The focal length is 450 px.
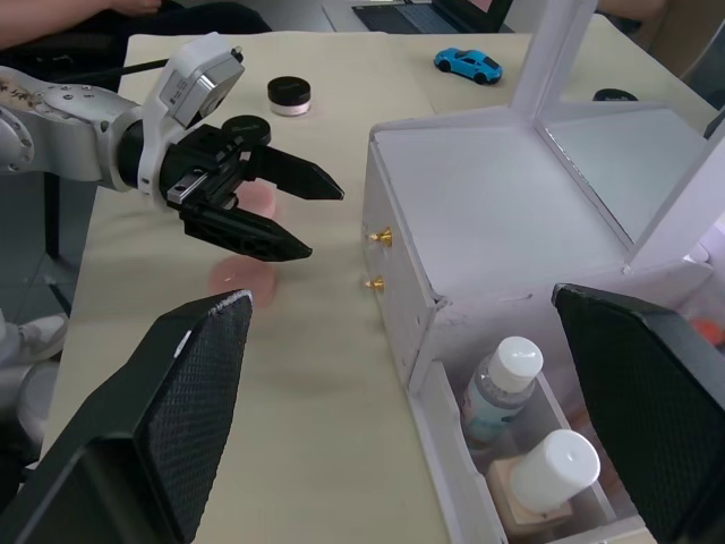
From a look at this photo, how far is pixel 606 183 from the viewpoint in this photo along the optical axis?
11.49 inches

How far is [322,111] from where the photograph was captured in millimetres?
563

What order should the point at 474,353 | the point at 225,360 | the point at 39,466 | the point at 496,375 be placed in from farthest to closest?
the point at 474,353 → the point at 496,375 → the point at 225,360 → the point at 39,466

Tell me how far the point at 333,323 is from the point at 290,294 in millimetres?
44

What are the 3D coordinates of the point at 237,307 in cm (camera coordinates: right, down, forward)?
(-2.6, 0.8, 9.2)

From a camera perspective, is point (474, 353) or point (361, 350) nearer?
point (474, 353)

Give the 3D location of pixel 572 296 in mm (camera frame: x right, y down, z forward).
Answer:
(47, 6, 98)

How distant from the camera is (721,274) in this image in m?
0.264

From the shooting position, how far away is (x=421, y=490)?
0.282 m

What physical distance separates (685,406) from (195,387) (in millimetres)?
74

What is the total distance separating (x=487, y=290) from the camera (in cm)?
23.6

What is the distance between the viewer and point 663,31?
39.59 inches

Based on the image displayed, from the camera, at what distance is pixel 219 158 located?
0.949ft

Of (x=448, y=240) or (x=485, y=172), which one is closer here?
(x=448, y=240)

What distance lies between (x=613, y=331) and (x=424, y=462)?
0.243 metres

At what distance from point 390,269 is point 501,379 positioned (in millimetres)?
113

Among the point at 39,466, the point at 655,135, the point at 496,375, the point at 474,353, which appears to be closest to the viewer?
the point at 39,466

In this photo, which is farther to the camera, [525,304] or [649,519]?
[525,304]

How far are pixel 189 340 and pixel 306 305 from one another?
29.4 centimetres

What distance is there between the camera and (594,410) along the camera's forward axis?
0.087 meters

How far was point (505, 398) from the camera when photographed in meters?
0.232

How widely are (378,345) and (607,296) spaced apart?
0.266m

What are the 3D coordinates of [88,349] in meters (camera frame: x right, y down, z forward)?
(-0.198, 0.060, 0.320)
